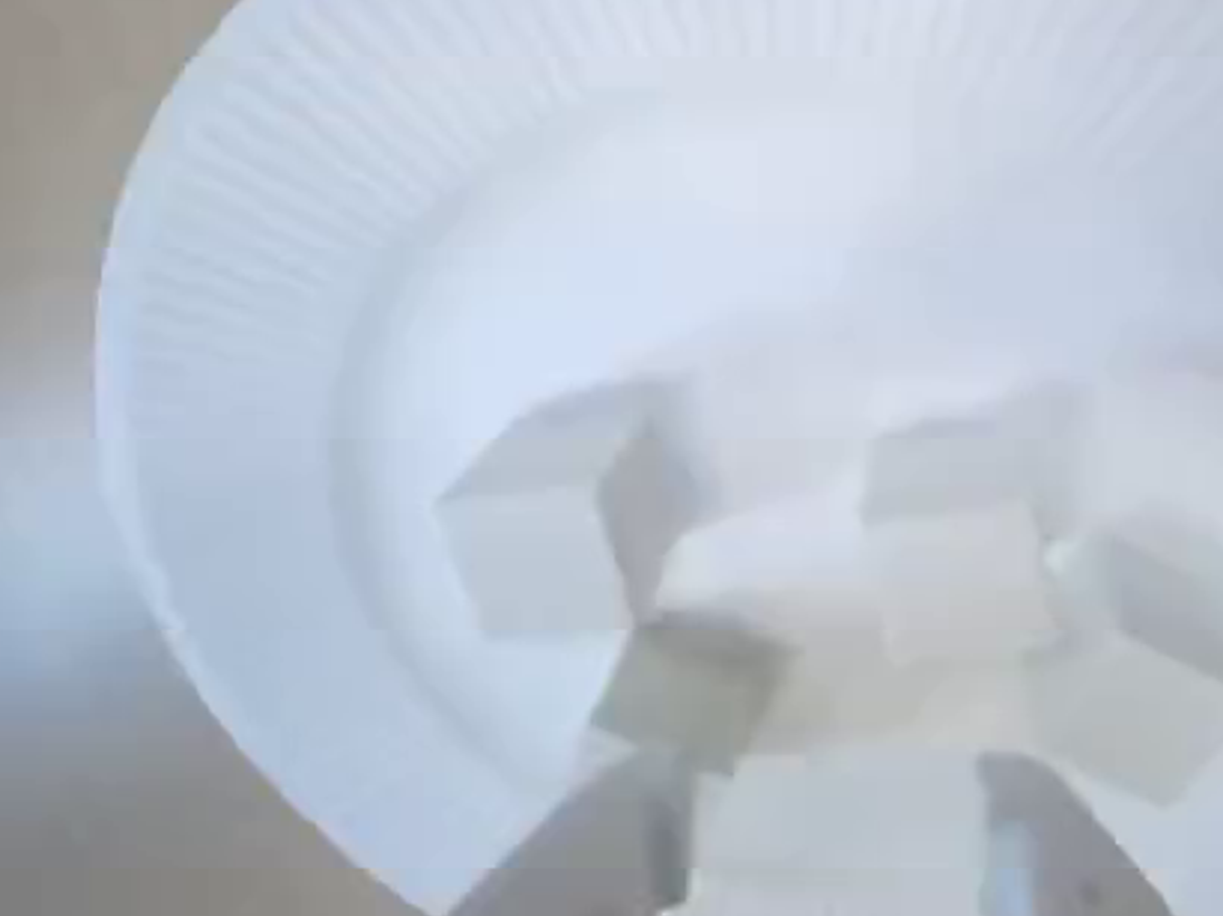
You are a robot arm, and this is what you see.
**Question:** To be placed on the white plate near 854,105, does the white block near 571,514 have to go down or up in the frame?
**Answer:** Up

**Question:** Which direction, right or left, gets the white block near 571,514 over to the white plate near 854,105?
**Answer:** Right

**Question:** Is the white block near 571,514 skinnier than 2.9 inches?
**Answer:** Yes

